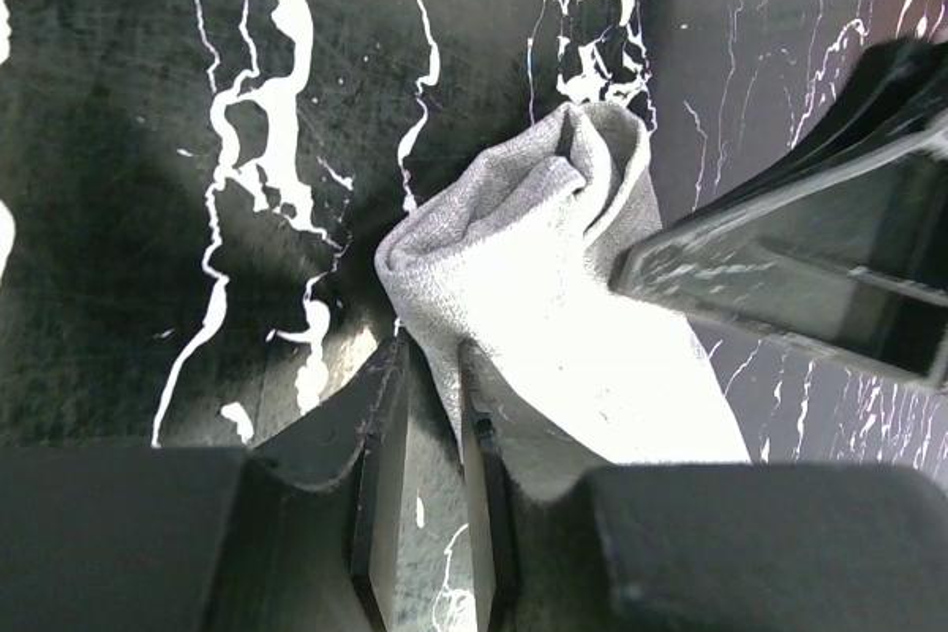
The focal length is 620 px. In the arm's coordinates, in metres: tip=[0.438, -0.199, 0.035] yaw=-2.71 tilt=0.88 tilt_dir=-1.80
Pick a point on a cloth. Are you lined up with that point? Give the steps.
Cloth: at (500, 263)
Spot straight below the gripper: (433, 354)
Gap right in the picture ≈ 0.010 m
Gap up in the picture ≈ 0.023 m
Picture right, in the arm's axes = (cos(yaw), sin(yaw)) = (cos(-2.71), sin(-2.71)) = (-0.908, -0.418)
Picture up, in the arm's axes = (-sin(yaw), cos(yaw)) = (0.418, -0.908)
Move = gap right × picture right + gap up × picture up = 0.010 × (-0.908, -0.418) + 0.023 × (0.418, -0.908) = (0.001, -0.025) m
Goal = tip + move = (0.438, -0.199) + (0.001, -0.025) = (0.439, -0.224) m
Distance to move = √(0.001² + (-0.025)²) = 0.025 m
Lined up (within 0.02 m)? 0.025 ≥ 0.02, so no
